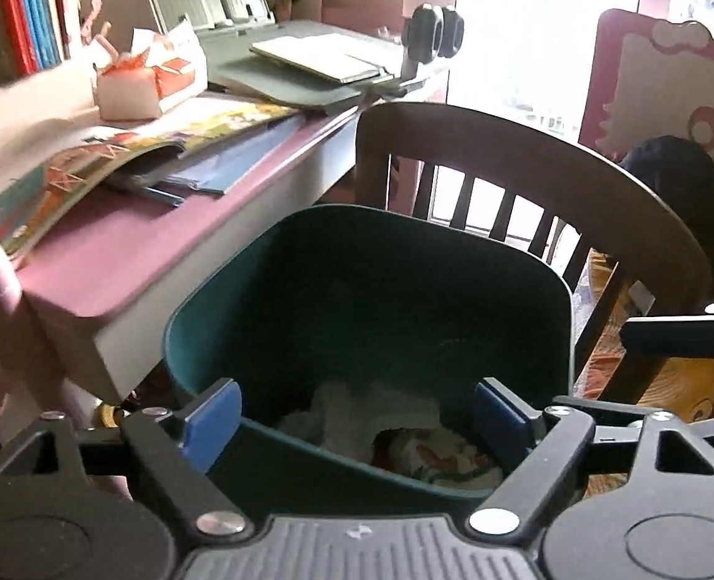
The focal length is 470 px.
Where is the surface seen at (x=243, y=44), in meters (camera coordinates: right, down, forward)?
(-0.193, -0.413, 0.697)

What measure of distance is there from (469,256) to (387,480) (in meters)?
0.219

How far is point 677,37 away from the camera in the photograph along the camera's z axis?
803mm

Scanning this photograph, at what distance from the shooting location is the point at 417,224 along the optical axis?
36.2cm

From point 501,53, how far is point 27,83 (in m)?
1.272

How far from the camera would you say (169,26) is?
2.248 feet

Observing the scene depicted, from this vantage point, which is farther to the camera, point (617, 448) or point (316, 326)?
point (316, 326)

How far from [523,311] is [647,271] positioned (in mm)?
138

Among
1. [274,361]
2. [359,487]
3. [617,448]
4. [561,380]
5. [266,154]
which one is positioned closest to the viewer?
[617,448]

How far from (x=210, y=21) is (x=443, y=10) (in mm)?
460

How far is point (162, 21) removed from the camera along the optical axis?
2.201 feet

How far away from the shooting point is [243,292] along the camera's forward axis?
0.320 meters

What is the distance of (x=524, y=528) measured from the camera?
2.29 inches

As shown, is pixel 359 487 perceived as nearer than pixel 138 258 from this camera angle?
Yes

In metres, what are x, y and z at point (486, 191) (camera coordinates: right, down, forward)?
(0.150, -0.113, 0.520)

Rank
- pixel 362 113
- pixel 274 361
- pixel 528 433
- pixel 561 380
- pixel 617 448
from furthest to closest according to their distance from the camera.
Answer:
pixel 362 113 → pixel 274 361 → pixel 561 380 → pixel 528 433 → pixel 617 448

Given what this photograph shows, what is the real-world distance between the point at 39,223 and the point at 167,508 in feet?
1.009

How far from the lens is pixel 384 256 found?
0.384 metres

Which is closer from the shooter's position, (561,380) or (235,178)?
(561,380)

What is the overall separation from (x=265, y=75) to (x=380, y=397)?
45.0 cm

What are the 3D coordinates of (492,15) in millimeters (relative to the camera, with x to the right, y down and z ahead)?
(406, -814, 1183)

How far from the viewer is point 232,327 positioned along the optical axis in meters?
0.316

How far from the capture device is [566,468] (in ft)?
0.239
